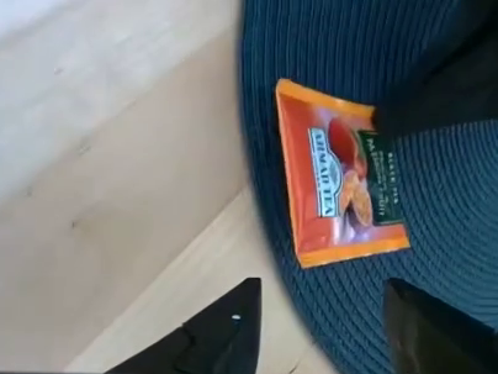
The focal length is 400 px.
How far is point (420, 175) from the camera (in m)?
0.210
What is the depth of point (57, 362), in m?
0.127
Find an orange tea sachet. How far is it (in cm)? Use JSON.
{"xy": [333, 173], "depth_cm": 17.3}
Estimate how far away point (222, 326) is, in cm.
7.6
